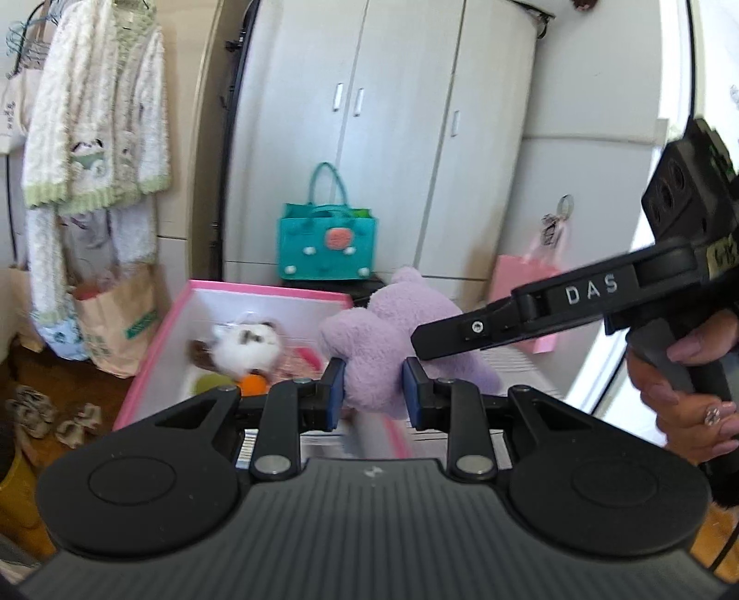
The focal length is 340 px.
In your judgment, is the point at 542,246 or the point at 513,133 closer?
the point at 542,246

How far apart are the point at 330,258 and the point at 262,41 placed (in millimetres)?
767

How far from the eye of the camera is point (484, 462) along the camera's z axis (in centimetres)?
6.0

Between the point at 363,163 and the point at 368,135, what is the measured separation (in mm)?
100

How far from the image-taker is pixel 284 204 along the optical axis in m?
1.119

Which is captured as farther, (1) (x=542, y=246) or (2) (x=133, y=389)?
(1) (x=542, y=246)

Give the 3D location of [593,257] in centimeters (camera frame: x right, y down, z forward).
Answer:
(65.3, -7.9, 86.0)

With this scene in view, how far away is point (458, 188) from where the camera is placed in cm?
124.3

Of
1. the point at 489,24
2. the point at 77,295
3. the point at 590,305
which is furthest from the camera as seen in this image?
the point at 489,24

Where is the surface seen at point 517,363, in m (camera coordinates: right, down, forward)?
(0.268, 0.145, 0.580)

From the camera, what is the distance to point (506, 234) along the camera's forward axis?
1.342 metres

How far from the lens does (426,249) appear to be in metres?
1.315

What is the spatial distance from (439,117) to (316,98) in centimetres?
44.2

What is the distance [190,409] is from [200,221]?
1.353 meters

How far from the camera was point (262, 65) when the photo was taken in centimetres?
91.2

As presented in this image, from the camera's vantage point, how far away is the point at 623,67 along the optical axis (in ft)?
2.185

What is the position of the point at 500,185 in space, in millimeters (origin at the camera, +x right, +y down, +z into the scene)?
(518, -398, 1281)

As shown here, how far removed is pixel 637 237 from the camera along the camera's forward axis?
27.70 inches

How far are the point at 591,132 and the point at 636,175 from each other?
259 mm

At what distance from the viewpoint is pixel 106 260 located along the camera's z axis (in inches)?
43.20

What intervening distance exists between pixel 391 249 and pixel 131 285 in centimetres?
95.4

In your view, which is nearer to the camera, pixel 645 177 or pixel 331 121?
pixel 645 177

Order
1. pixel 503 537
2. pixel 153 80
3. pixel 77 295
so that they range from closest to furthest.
1. pixel 503 537
2. pixel 153 80
3. pixel 77 295
